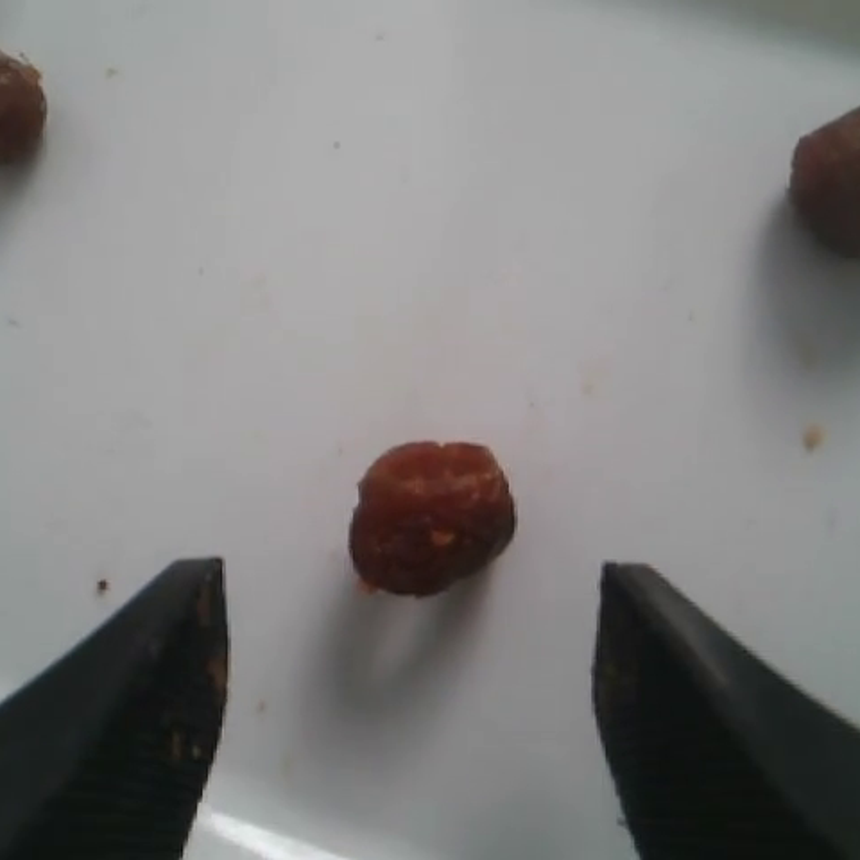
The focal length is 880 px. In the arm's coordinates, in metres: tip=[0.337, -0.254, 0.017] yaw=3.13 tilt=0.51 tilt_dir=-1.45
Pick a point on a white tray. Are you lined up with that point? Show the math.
White tray: pixel (310, 237)
Spot straight below the gripper: (433, 601)
Gap right in the picture: about -0.024 m
Gap up in the picture: about 0.067 m
Picture right, in the arm's axes = (cos(yaw), sin(yaw)) = (cos(3.13), sin(3.13)) = (-1.000, 0.012)
Picture up, in the arm's axes = (-sin(yaw), cos(yaw)) = (-0.012, -1.000)
Move = gap right * picture right + gap up * picture up = -0.024 * (-1.000, 0.012) + 0.067 * (-0.012, -1.000) = (0.023, -0.067) m
Target = tip + move = (0.337, -0.254) + (0.023, -0.067) = (0.360, -0.321) m
Distance to move = sqrt(0.023^2 + (-0.067)^2) = 0.071 m
Lined up (within 0.02 m)? 0.071 >= 0.02, so no
